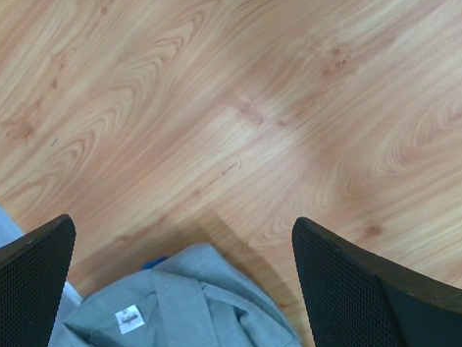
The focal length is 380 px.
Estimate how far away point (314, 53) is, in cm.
33.7
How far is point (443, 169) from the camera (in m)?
0.34
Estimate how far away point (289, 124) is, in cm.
36.3
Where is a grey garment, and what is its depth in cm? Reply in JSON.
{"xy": [216, 344], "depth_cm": 37.6}
